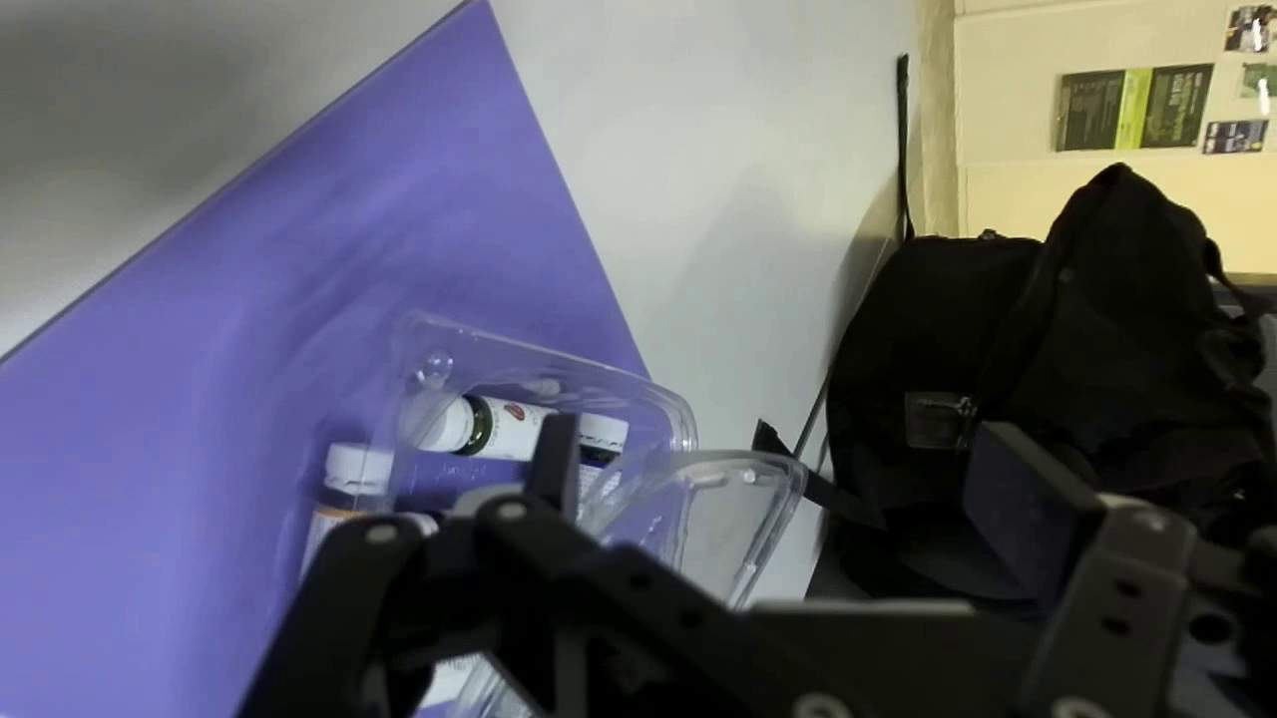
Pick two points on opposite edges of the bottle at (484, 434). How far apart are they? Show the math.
Physical size ~ 2.3 cm
Opposite edges: (482, 457), (490, 397)
Size in pixels = sqrt((490 - 482)**2 + (457 - 397)**2) = 61 px
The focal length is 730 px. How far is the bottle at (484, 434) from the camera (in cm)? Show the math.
Depth = focal length * physical size / size in pixels = 730 * 2.3 / 61 = 27.5 cm
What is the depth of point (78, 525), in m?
0.190
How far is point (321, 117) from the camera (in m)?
0.235
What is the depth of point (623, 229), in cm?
38.5
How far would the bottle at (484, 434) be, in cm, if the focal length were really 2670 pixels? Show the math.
Depth = focal length * physical size / size in pixels = 2670 * 2.3 / 61 = 100.7 cm
